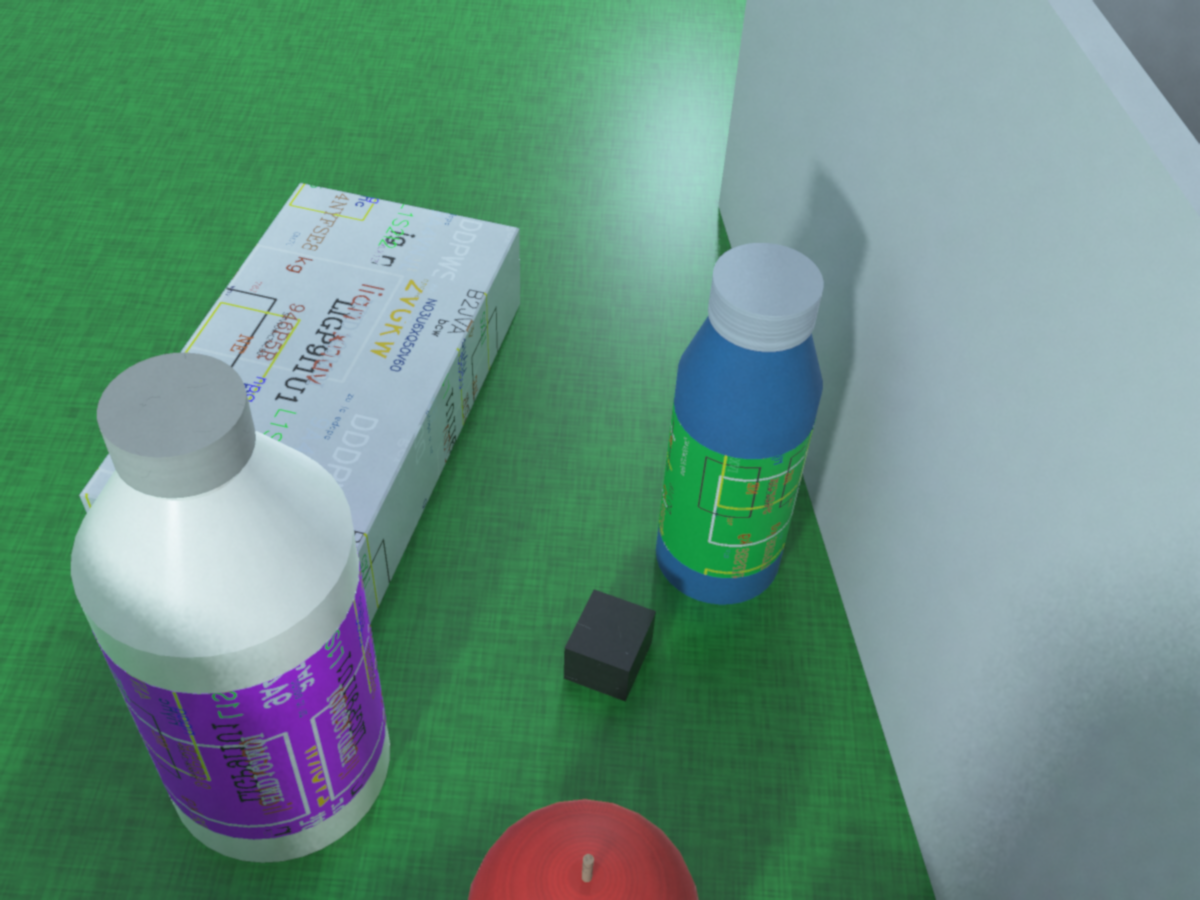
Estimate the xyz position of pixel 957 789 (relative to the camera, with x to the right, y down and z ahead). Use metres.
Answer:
(0.095, 0.090, 0.338)

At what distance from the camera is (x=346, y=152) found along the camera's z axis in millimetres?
580

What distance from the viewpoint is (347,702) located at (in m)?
0.33

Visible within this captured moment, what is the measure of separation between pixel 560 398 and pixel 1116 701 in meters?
0.27

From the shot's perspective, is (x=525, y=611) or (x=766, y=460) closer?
(x=766, y=460)

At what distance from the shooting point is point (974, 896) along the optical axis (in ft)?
1.09

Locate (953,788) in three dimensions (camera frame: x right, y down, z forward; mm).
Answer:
(95, 91, 341)

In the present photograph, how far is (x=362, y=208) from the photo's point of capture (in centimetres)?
49.0

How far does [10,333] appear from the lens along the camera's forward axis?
1.621 feet

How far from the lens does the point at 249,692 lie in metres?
0.29

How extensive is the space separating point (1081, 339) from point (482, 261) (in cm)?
26.3

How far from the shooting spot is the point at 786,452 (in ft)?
1.22

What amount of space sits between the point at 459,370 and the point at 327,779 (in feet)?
0.53

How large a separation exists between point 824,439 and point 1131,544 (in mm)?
194

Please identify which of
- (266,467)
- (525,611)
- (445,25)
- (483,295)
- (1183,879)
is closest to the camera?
(1183,879)

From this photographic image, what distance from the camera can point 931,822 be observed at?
1.179 feet

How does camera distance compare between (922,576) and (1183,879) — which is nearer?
(1183,879)
